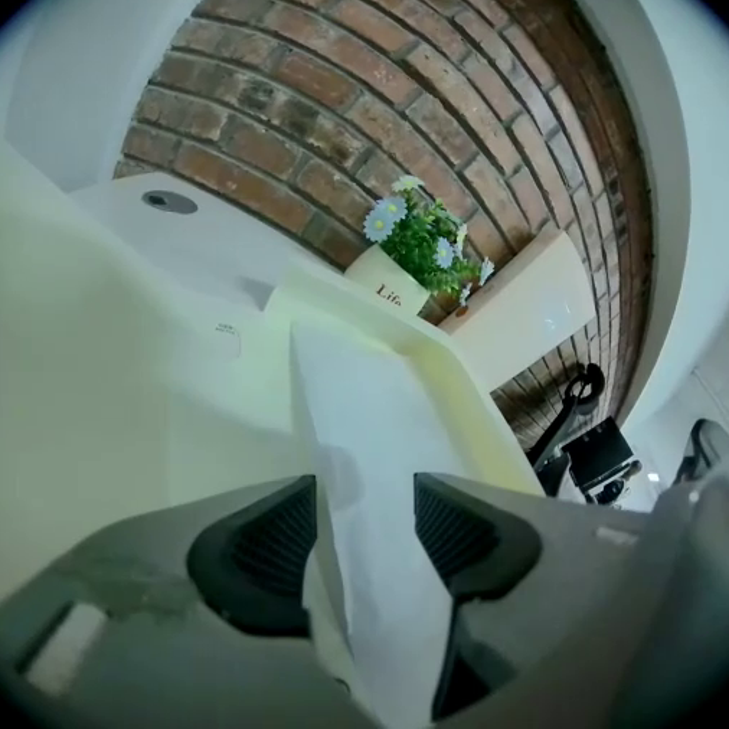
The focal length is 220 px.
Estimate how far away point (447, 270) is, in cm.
24.1
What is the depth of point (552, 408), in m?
0.82
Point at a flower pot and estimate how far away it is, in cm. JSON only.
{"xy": [375, 268], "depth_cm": 26.4}
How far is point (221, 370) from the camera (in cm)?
10.9
